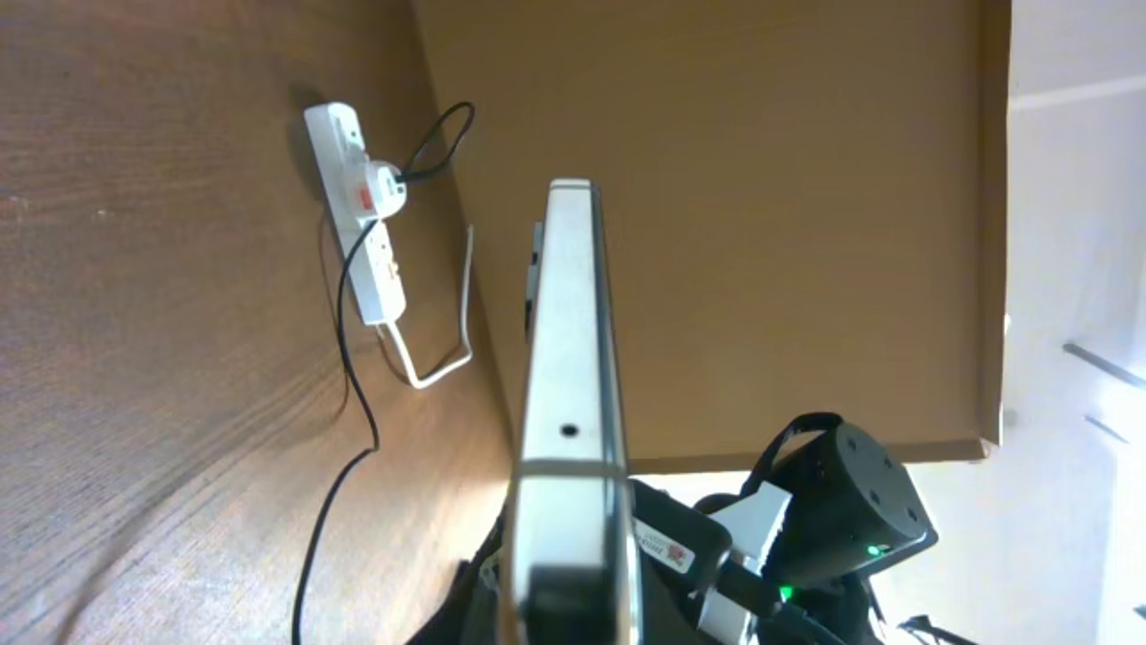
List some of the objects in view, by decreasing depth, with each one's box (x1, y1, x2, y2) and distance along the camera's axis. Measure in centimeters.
1. brown cardboard panel: [417, 0, 1003, 464]; 85.4 cm
2. white power strip: [304, 102, 406, 326]; 51.3 cm

